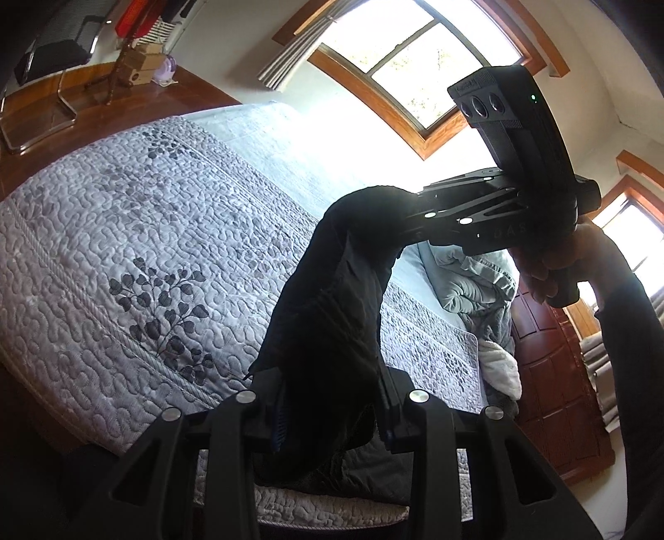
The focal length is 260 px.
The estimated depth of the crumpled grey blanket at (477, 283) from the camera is 117 cm.
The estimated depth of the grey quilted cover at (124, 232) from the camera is 30 cm.
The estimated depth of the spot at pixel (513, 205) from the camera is 11 cm.
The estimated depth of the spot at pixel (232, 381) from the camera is 33 cm.
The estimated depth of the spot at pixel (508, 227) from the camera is 10 cm.
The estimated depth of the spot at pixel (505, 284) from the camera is 109 cm.
